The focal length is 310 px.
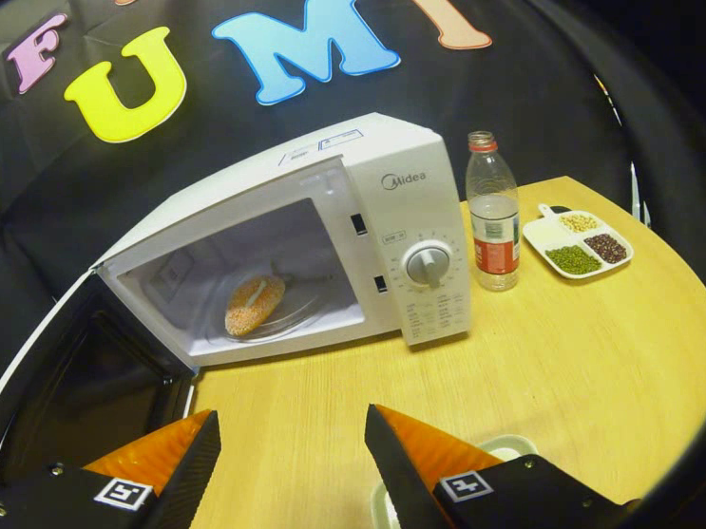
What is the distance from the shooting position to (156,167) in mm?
566

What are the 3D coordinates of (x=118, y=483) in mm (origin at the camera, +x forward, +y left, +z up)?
(45, 64, -74)

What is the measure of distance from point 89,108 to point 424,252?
2.577ft

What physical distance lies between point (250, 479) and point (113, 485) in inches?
10.67

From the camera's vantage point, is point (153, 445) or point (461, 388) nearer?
point (153, 445)

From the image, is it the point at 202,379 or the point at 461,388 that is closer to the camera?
the point at 461,388

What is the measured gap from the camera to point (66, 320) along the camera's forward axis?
0.205 m

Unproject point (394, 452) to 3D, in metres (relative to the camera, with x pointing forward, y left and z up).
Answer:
(0.099, -0.021, -0.083)

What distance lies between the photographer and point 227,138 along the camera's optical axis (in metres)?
0.567

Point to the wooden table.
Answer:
[580, 357]

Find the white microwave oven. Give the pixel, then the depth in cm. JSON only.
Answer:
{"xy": [409, 196], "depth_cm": 23.2}

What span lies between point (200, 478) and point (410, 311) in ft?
0.829

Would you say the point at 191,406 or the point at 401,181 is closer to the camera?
the point at 401,181

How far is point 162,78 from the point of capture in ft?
1.422

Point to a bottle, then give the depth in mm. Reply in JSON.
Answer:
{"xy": [492, 215], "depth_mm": 322}

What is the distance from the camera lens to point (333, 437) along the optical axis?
0.272 metres

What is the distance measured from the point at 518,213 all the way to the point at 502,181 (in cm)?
5.1

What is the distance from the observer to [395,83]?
49.1 cm

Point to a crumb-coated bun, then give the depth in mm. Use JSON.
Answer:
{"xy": [254, 304], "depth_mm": 395}

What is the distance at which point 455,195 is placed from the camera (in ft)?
0.768

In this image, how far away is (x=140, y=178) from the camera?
570 mm
